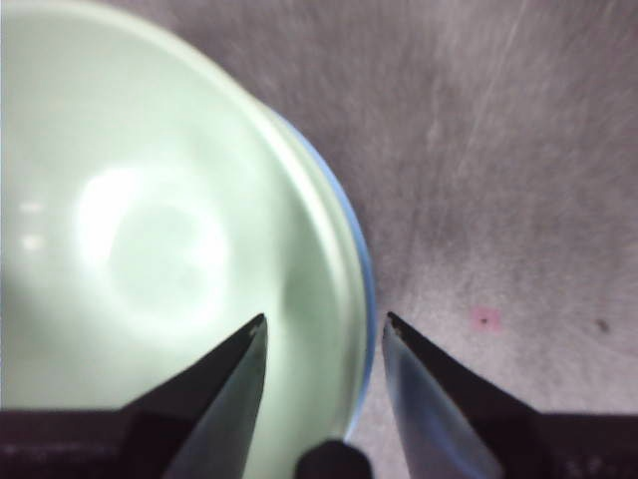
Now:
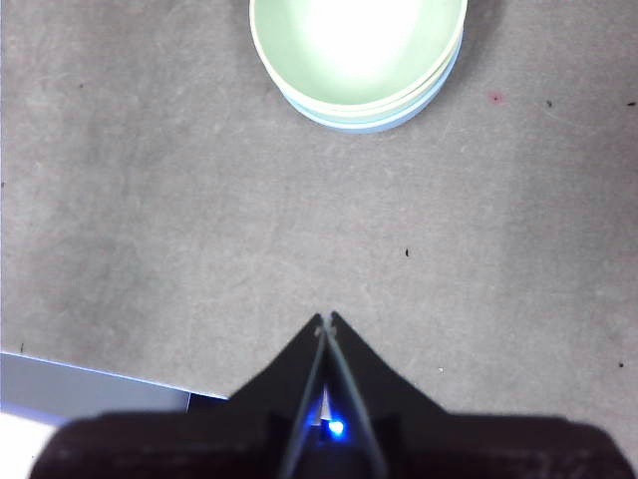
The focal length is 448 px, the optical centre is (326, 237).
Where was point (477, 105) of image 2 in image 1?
[450, 334]
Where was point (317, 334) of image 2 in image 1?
on the gripper
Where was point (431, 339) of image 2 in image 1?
out of view
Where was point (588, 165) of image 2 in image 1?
out of view
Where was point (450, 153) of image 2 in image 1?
hidden
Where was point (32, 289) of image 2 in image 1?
out of view
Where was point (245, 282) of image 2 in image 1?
out of view
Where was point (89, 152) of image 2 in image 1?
out of view
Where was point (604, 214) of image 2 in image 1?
out of view
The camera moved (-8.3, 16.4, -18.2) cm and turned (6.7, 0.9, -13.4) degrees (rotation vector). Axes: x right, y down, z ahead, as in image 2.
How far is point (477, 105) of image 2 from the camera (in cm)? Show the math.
In image 1: (450, 334)
Lens distortion: small
With the camera's turn undone = (450, 334) rotated by (-6.7, -0.9, 13.4) degrees = (414, 416)
Shift in y = 416 - 105 = 311 px
Pixels from centre = 416 - 237 = 179 px
Depth = (focal length × move down - pixels from centre × move ahead) / shift = (448 × 16.4 - 179 × (-18.2)) / 311 = (7347.2 - (-3257.8)) / 311 = 10605 / 311 = 34.1 cm
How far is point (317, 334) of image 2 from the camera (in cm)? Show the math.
In image 1: it moves with the camera, so can't triangulate
Depth by eye ≈ 11.3 cm
